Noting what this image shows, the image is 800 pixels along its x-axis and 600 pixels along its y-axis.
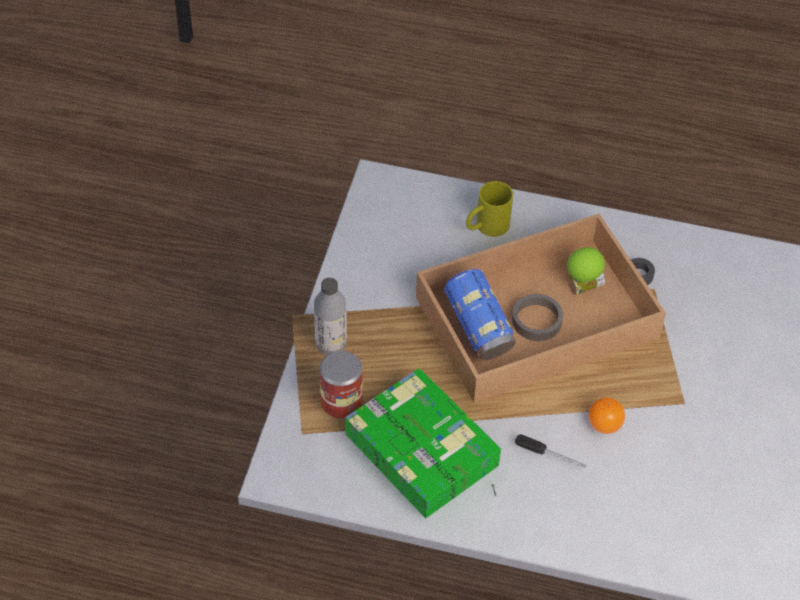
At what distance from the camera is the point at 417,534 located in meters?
2.61

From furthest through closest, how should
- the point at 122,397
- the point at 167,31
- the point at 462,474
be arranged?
the point at 167,31 > the point at 122,397 > the point at 462,474

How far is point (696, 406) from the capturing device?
2.78m

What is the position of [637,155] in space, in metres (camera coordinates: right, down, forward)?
(0.648, -0.394, 4.226)

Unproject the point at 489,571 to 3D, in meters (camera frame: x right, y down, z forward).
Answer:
(0.199, 0.603, 3.439)

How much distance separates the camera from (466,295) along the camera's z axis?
277.6 cm

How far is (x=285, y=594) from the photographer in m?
3.39

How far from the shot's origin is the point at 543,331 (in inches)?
111.75

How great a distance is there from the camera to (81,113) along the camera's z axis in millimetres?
4282

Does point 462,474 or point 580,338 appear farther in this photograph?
point 580,338

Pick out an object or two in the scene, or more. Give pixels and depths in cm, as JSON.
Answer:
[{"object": "can", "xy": [340, 383], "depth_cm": 265.9}]

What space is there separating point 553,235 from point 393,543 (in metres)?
0.91

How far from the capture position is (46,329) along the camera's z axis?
382.4 centimetres

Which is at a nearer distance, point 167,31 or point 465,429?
point 465,429

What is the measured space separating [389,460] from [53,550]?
115.3 centimetres

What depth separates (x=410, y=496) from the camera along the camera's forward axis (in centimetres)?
262.5

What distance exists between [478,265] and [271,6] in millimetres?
1916

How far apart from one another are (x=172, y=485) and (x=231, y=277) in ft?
2.04
